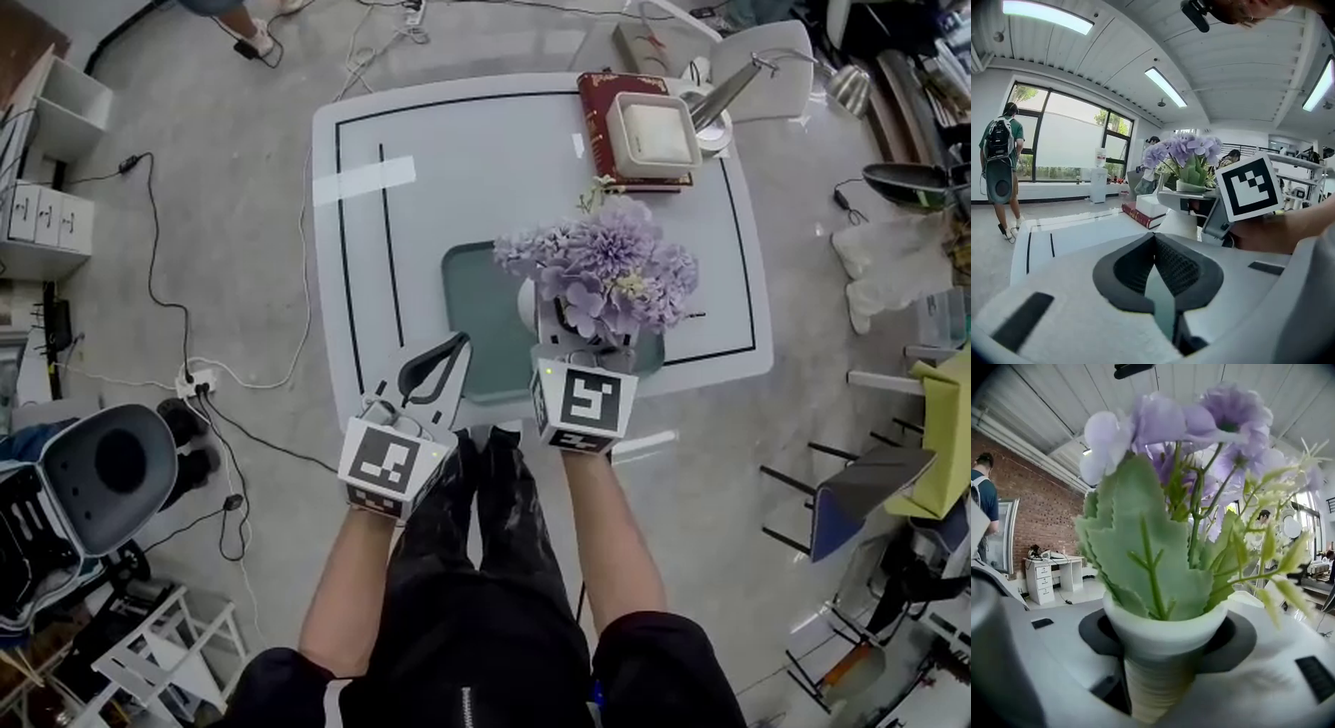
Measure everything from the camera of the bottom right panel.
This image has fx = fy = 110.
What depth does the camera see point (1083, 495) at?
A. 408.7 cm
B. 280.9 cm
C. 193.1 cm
B. 280.9 cm
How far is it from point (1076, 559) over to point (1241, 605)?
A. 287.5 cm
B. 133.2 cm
A. 287.5 cm
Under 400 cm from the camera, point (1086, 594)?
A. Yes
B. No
A. Yes
